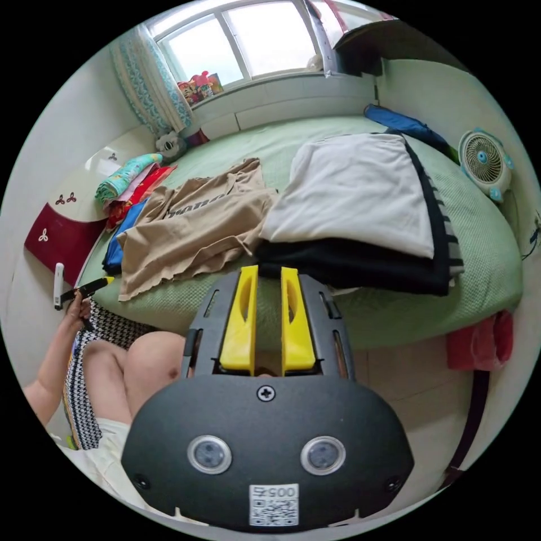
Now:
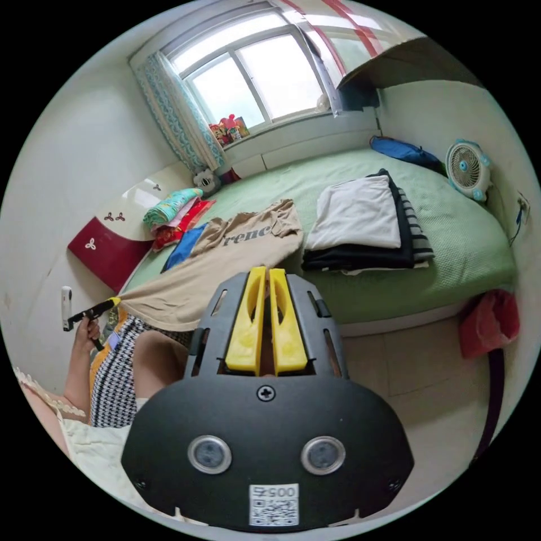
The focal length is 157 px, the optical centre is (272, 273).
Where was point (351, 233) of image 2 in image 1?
[348, 218]
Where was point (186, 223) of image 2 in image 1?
[139, 195]
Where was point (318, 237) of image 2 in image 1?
[285, 218]
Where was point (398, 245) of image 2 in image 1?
[431, 253]
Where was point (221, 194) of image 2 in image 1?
[185, 158]
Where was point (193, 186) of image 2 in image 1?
[153, 152]
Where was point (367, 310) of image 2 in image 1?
[355, 347]
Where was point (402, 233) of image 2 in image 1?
[433, 230]
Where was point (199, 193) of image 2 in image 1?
[157, 159]
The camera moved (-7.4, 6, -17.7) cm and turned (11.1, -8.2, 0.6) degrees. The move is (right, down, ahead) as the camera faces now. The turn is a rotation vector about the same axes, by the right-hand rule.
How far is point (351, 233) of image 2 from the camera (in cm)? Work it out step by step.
Match in image 1: (348, 218)
Lens distortion: too large to triangulate
Depth by eye ≈ 34.1 cm
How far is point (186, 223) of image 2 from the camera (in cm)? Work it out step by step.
Match in image 1: (139, 195)
Lens distortion: too large to triangulate
Depth by eye ≈ 112.9 cm
